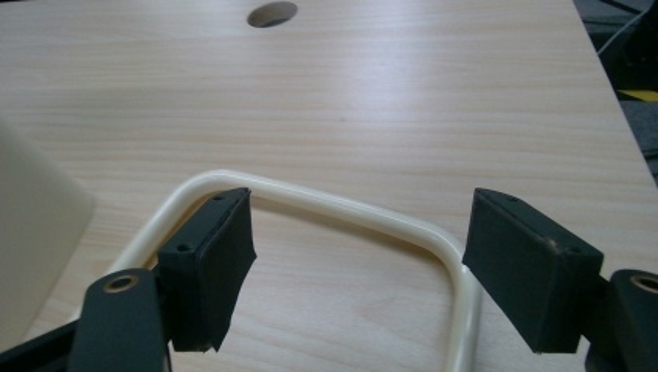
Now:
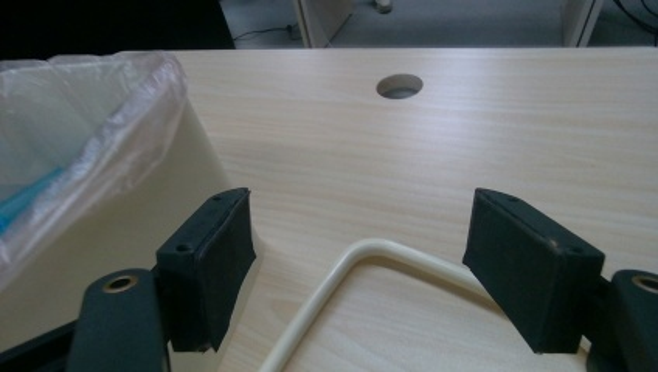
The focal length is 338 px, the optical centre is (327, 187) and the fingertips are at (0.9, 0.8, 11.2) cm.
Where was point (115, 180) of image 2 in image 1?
out of view
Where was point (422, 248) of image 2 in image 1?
[275, 176]
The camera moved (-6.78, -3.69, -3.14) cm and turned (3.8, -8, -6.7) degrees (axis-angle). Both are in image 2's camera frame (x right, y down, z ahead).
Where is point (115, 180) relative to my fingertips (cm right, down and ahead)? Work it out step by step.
In image 1: out of view, so can't triangulate
Depth by eye ≈ 12.1 cm
Right of the camera = (x − centre x) × depth ÷ focal length = (115 − 327) × 12.1 ÷ 338 = -7.6 cm
Down from the camera = (y − centre y) × depth ÷ focal length = (180 − 187) × 12.1 ÷ 338 = -0.3 cm
Offset = (right, down, depth) − fingertips = (-7.6, -0.3, 12.1) − (0.9, 0.8, 11.2) = (-8.5, -1.1, 0.9) cm
Would closing now pinch that exact spot? no
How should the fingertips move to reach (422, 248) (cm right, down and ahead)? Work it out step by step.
In image 1: (275, 176)
Lens distortion: small
Corrected for the turn = (275, 176) rotated by (-3.8, 8, 6.7) degrees = (323, 195)
Shift in x = 323 − 422 = -99 px
Pixels from centre = 323 − 327 = -4 px
Depth = (focal length × move right − pixels from centre × move ahead) ÷ shift = (338 × (-6.78) − (-4) × (-3.14)) ÷ (-99) = (-2291.64 − 12.56) ÷ (-99) = -2304.2 ÷ (-99) = 23.3 cm
Right of the camera = (x − centre x) × depth ÷ focal length = (422 − 327) × 23.3 ÷ 338 = 6.5 cm
Down from the camera = (y − centre y) × depth ÷ focal length = (248 − 187) × 23.3 ÷ 338 = 4.2 cm
Offset = (right, down, depth) − fingertips = (6.5, 4.2, 23.3) − (0.9, 0.8, 11.2) = (5.6, 3.4, 12.1) cm
Would closing now pinch that exact spot? no
